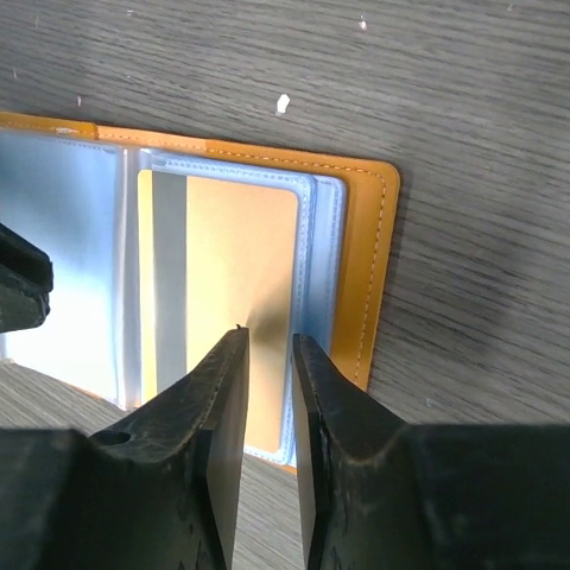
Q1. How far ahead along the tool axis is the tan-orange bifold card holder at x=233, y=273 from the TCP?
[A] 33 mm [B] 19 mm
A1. [B]

